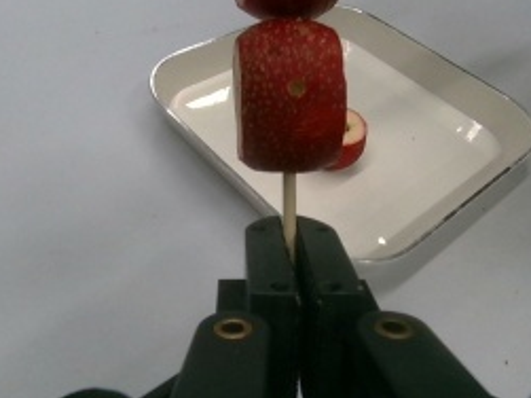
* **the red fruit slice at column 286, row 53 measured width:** 20 millimeters
